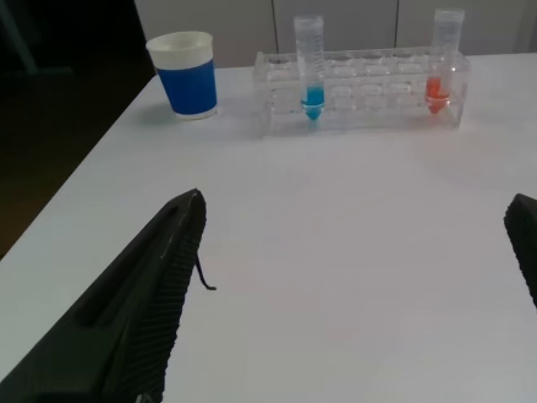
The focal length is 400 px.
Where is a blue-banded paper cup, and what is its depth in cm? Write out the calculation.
Position in the image: (180, 49)
Endpoints: (179, 32), (185, 117)
Span in the image = √((185 − 179)² + (117 − 32)²) = 85 px
True span ≈ 10.3 cm
Depth = focal length × true span / span in the image = 400 × 10.3 / 85 = 48.5 cm
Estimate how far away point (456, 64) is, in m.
0.44
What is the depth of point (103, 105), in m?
2.44
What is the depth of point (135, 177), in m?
0.41
